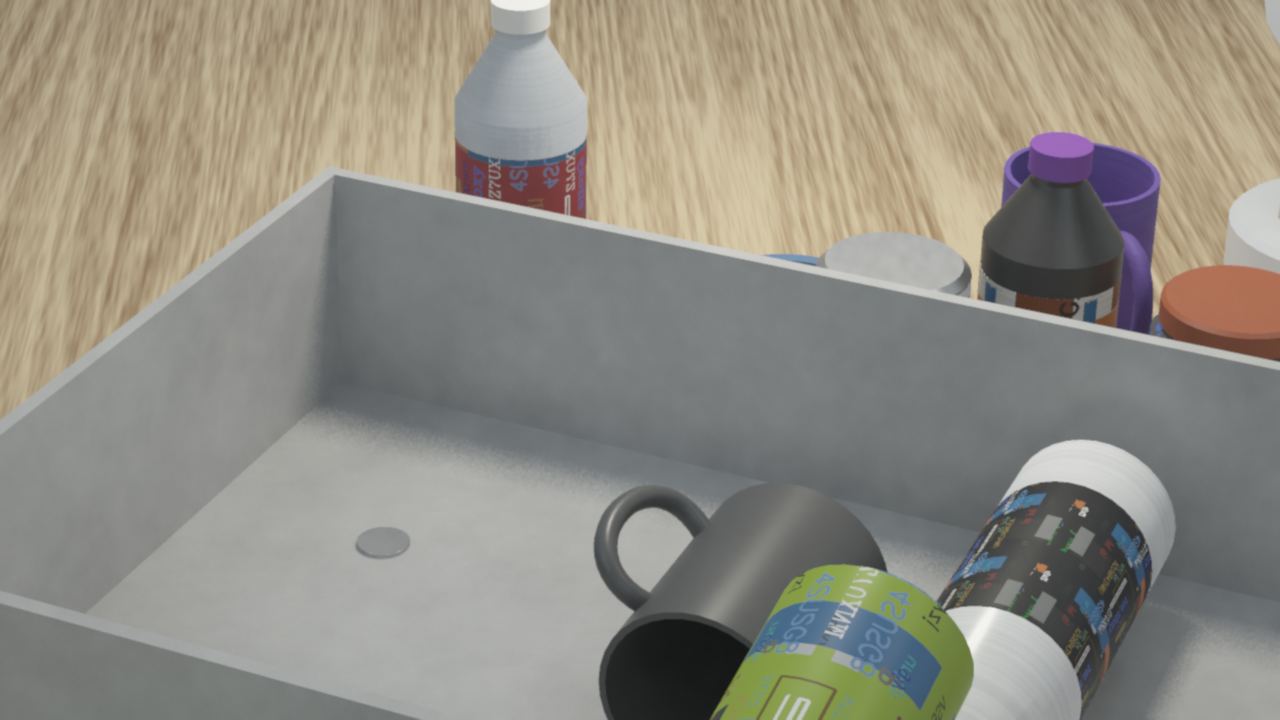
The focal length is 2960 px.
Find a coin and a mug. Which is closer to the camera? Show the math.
Coin: at (383, 542), depth ≈ 137.4 cm
Mug: at (712, 591), depth ≈ 118.6 cm
Depths: 118.6 < 137.4
Answer: mug
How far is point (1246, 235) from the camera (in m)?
1.614
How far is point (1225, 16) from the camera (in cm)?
198.9
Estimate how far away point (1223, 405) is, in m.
1.313
